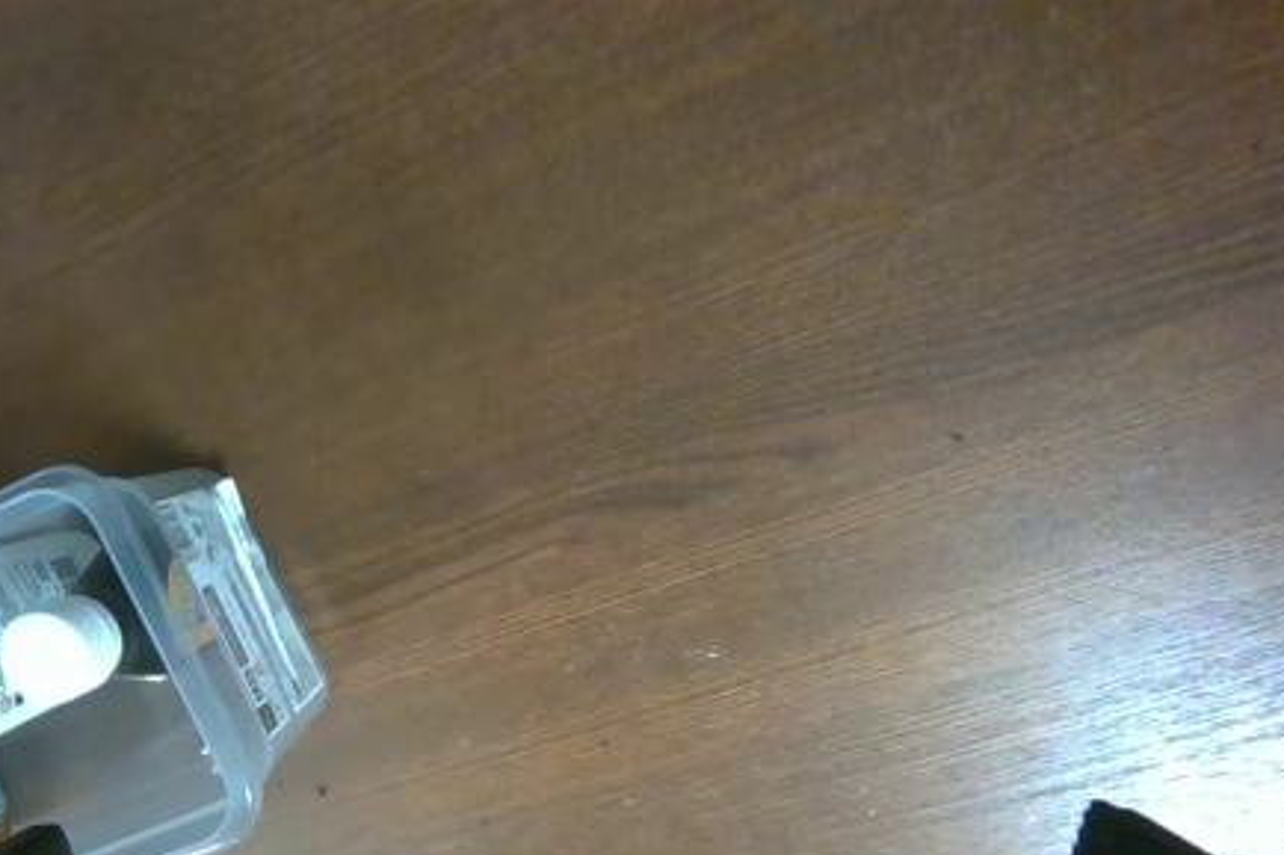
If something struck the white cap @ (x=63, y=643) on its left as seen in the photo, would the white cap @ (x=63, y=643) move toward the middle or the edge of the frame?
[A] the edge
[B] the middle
B
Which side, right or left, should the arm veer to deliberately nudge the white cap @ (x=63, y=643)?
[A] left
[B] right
A
